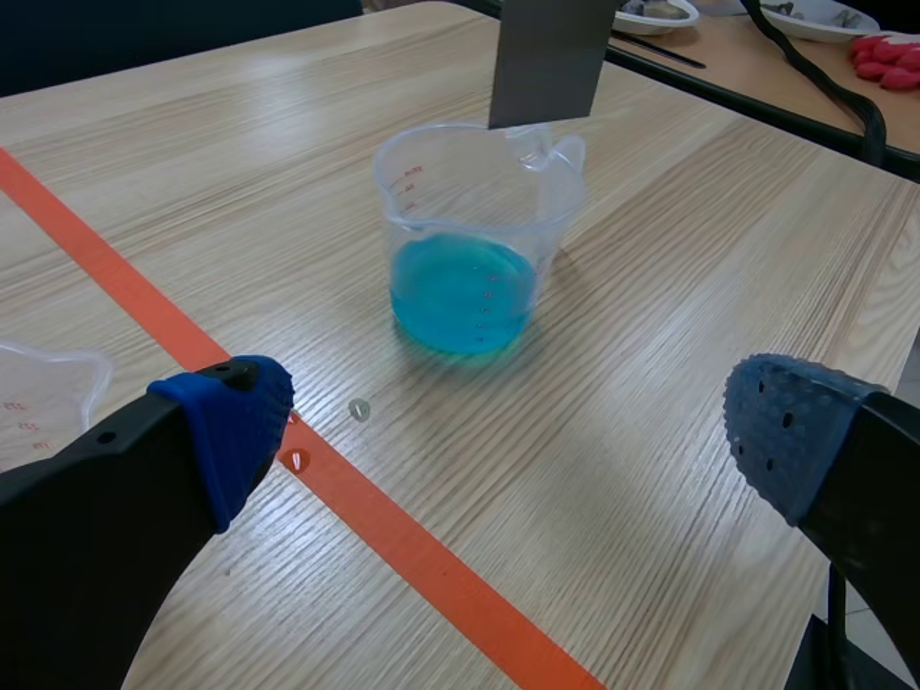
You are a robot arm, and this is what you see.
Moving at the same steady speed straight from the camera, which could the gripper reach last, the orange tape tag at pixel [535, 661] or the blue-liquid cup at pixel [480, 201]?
The blue-liquid cup.
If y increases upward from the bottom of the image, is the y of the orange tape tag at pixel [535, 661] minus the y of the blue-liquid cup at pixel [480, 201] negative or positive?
Negative.
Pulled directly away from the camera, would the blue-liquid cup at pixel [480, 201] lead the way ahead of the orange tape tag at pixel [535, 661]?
Yes.
